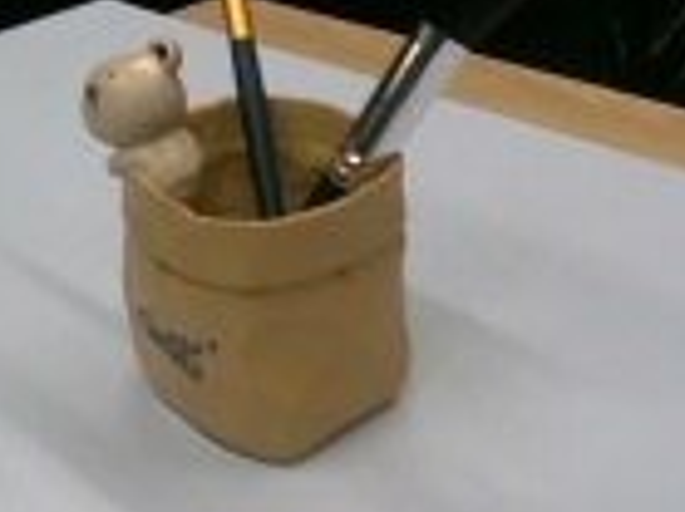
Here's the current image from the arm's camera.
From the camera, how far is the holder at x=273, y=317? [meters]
0.267 m
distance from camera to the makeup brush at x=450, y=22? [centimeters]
25.9 cm
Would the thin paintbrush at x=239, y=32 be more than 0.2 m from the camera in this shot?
yep
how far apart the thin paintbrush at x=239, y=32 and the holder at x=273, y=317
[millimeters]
91 mm
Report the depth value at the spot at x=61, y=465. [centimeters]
29.6 cm
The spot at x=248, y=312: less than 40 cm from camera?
yep
